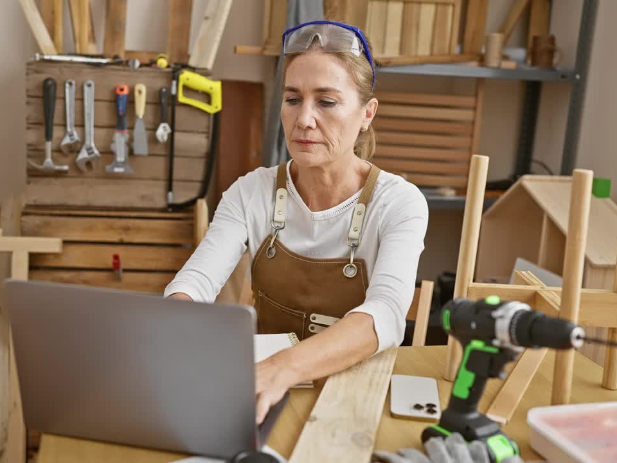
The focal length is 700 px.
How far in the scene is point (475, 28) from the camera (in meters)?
3.03

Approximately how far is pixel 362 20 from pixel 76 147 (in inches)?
48.4

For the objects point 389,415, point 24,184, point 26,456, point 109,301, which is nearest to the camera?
point 109,301

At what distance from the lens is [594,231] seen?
8.02 ft

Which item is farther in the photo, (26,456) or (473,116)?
(473,116)

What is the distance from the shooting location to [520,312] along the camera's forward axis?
883 mm

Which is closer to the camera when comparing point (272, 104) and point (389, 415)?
point (389, 415)

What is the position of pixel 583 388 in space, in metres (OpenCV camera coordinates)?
(0.48, 0.27, 1.25)

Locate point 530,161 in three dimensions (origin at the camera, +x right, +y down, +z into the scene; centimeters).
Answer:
(102, -32, 329)

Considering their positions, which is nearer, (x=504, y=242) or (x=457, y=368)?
(x=457, y=368)

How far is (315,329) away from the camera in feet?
5.54

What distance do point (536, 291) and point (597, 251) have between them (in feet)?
4.10

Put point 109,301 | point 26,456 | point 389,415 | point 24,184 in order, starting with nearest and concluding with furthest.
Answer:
point 109,301 < point 389,415 < point 26,456 < point 24,184

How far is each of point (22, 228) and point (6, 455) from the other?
80 centimetres

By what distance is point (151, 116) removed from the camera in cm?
258

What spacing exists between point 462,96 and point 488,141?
1.10 ft

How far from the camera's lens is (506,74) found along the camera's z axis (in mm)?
2894

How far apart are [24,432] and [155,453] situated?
5.67 ft

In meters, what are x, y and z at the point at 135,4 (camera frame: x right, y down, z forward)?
(-0.73, -0.95, 2.92)

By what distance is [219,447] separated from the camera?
2.92 ft

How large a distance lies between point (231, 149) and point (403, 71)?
79 cm

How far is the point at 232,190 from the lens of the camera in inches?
68.5

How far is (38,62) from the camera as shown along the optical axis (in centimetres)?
247
